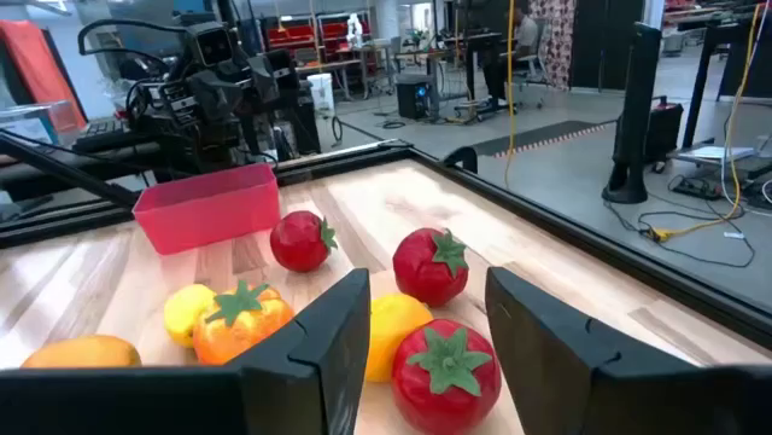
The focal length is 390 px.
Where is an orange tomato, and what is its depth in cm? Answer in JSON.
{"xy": [245, 314], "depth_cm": 28.0}
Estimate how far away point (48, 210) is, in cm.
70.2
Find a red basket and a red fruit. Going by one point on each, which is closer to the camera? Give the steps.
Red basket: pixel (199, 210), depth ≈ 52.2 cm
Red fruit: pixel (302, 235), depth ≈ 41.1 cm
Depths: 41.1 < 52.2
Closer to the camera: red fruit
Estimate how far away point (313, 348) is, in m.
0.063
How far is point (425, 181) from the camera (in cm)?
66.9
